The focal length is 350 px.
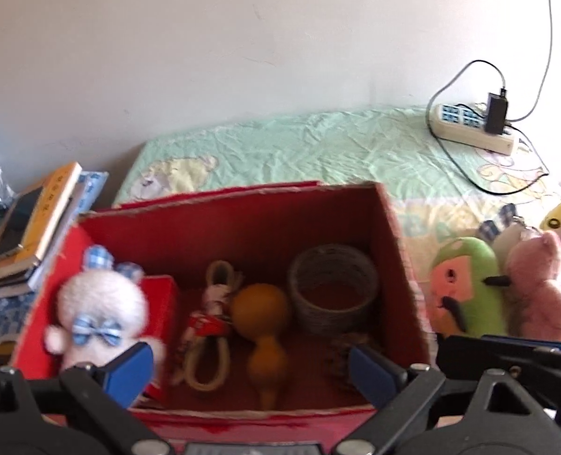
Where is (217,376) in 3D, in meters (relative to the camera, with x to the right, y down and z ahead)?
(-0.054, 0.128, 0.278)

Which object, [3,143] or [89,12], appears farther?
[3,143]

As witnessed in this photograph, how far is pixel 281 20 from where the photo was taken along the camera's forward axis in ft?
1.831

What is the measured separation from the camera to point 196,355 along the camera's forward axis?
0.290 m

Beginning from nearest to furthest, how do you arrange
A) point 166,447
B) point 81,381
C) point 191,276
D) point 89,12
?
point 166,447 → point 81,381 → point 191,276 → point 89,12

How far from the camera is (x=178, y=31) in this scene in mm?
558

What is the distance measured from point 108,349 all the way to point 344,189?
238 millimetres

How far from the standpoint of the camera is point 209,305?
1.040ft

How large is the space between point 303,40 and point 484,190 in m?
0.407

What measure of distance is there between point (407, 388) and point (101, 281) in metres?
0.255

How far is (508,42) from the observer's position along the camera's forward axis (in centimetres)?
55.2

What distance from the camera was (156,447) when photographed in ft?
0.180

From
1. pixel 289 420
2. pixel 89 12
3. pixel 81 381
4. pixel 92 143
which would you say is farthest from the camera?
pixel 92 143

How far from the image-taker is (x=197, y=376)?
0.960 feet

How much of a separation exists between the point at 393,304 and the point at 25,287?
0.511 m

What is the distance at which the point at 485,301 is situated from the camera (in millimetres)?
265

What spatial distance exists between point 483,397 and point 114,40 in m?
0.730

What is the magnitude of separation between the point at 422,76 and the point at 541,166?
0.294 m

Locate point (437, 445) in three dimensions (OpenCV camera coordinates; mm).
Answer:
(32, 42, 55)

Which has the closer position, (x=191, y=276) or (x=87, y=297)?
(x=87, y=297)

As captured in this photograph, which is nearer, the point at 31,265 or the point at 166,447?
the point at 166,447

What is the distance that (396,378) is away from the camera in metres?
0.096

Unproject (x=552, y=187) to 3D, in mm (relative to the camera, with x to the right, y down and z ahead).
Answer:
(469, -83, 466)
